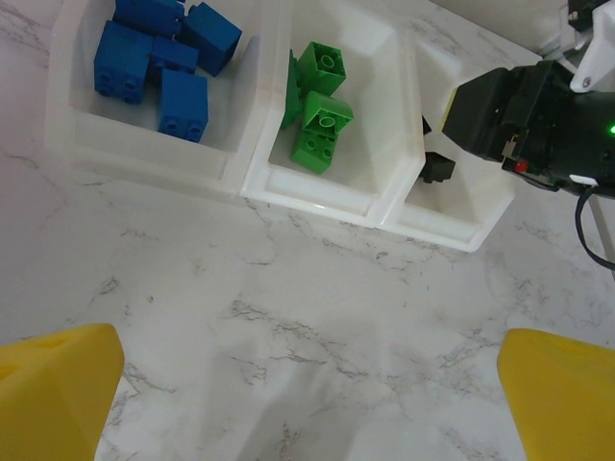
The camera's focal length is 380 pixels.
Relative to the jaws, the side-to-side position of the blue brick located at (x=125, y=48) is 5.1in to the left.
From the fingertips, the distance to the green lego located at (x=321, y=62) comes to 11.6in.
The camera is separated from the blue brick located at (x=125, y=48) by 10.2in.
In the tool frame, the up-or-down offset from the tool line to the blue brick located at (x=125, y=48) is 2.1in up.
